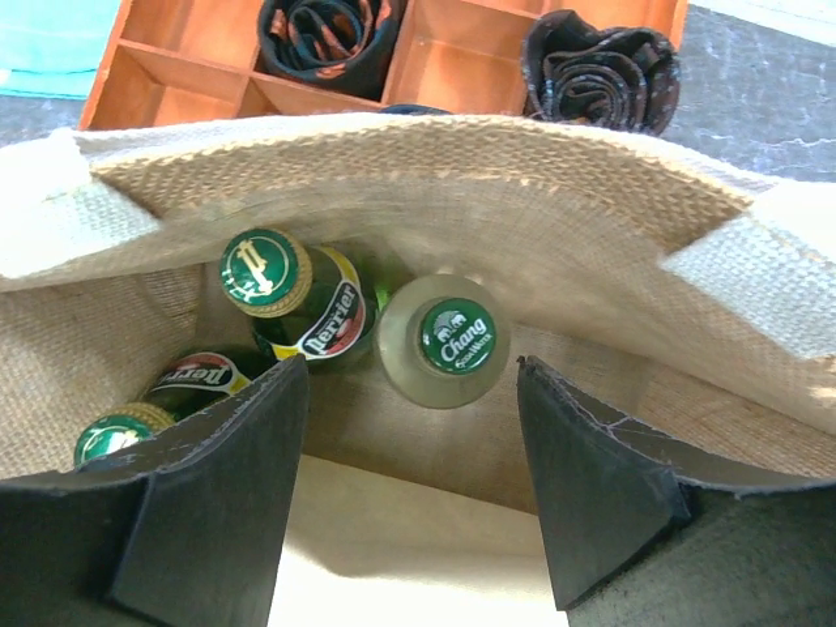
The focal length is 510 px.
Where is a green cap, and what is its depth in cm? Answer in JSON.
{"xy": [457, 329], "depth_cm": 17.3}
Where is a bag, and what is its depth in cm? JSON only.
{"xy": [608, 257], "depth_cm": 14.5}
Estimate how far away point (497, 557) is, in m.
0.223
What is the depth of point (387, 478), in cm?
31.9
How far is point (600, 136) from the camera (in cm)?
9.1
